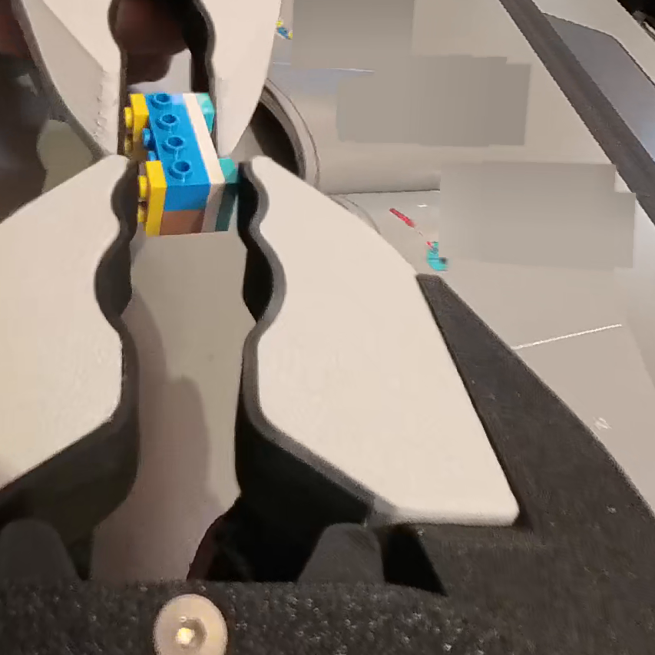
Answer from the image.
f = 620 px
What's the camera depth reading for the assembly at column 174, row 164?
Roughly 12.3 centimeters.
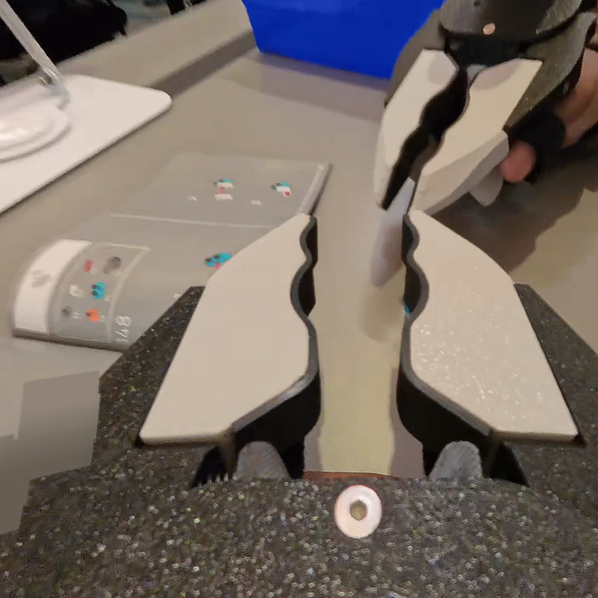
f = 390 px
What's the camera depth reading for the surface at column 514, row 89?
Roughly 15.2 centimeters.
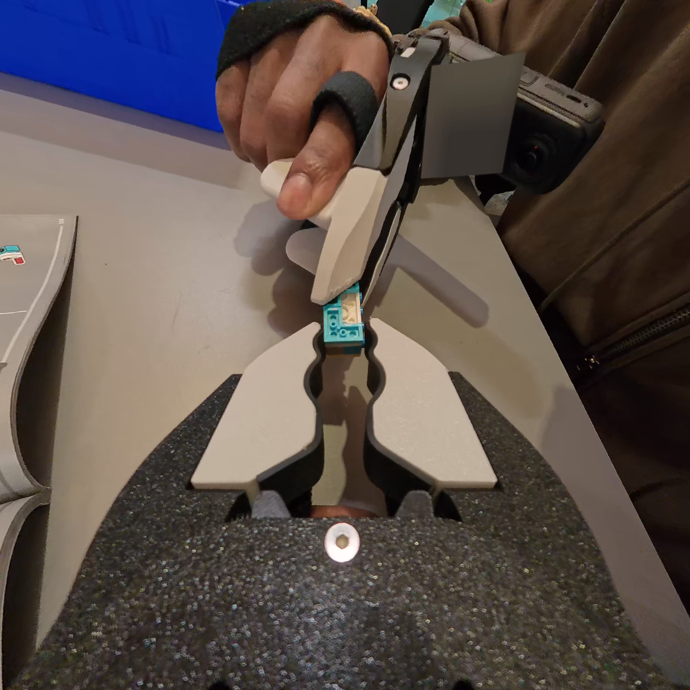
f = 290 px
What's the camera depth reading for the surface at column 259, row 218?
Roughly 23.9 centimeters.
